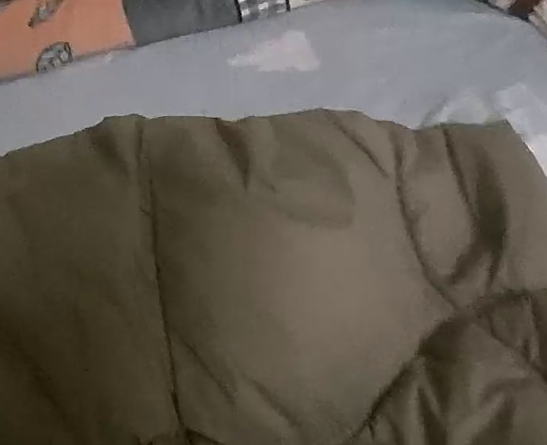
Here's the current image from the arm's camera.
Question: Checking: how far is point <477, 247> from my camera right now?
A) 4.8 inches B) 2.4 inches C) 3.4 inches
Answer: A)

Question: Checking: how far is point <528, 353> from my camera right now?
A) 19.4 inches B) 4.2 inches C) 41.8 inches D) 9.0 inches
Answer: B)

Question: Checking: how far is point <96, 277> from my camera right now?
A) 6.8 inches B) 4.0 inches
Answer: B)

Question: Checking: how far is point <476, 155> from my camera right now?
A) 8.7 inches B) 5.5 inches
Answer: B)

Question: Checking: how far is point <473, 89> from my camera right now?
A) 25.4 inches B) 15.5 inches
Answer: B)

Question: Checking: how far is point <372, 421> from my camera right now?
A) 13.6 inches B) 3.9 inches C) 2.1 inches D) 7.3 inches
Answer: B)

